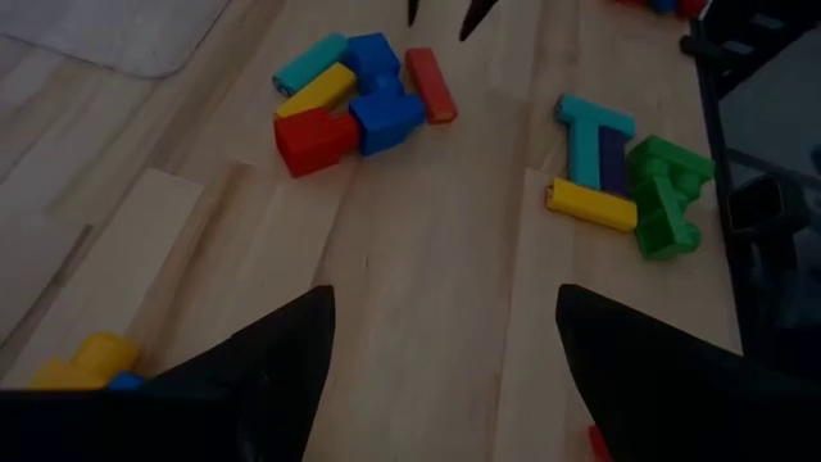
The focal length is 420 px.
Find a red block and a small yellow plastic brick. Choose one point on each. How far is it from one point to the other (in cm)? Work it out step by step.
Red block: at (420, 59), depth: about 37.1 cm
Small yellow plastic brick: at (577, 200), depth: about 34.1 cm
Gap across the image: about 18.2 cm
Depth gap = 37.1 - 34.1 = 3.0 cm
Total distance = sqrt(gap across the image^2 + depth gap^2) = sqrt(18.2^2 + 3.0^2) = 18.4 cm
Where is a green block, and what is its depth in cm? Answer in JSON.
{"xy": [671, 172], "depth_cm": 36.4}
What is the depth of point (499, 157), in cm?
36.3
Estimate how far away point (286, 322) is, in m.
0.081
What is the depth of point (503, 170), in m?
0.358
